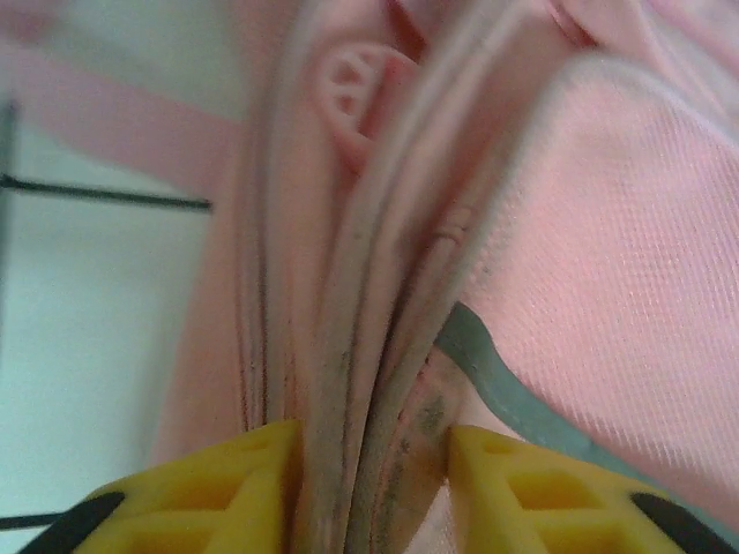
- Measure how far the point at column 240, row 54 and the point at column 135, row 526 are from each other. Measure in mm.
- ~150 mm
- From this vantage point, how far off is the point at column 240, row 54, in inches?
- ~6.2 in
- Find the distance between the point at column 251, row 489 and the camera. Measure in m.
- ~0.065 m
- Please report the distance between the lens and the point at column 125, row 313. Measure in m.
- ~0.146 m
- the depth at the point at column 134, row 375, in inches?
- ~5.8 in
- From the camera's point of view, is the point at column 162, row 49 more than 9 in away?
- Nope
